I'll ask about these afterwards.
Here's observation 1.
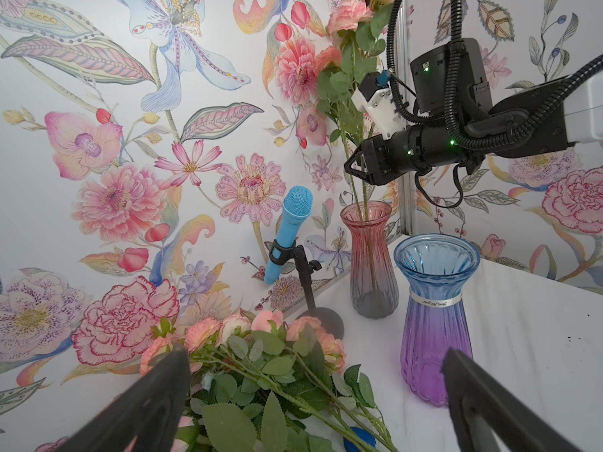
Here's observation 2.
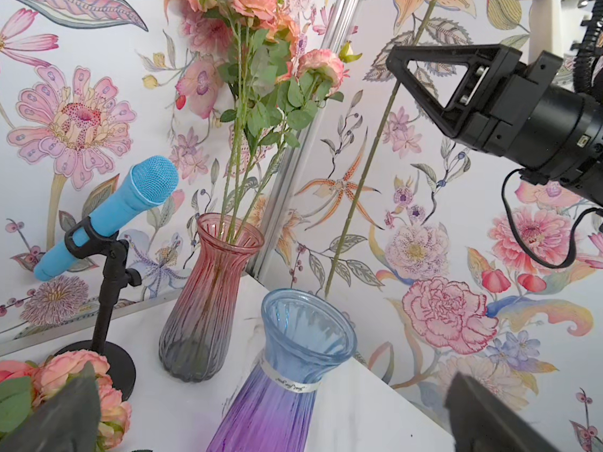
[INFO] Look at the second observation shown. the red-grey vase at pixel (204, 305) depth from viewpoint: 0.502 m
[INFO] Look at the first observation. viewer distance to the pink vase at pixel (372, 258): 0.504 m
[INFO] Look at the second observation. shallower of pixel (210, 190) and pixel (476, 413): pixel (476, 413)
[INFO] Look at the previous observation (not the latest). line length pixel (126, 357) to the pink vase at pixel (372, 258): 0.467 m
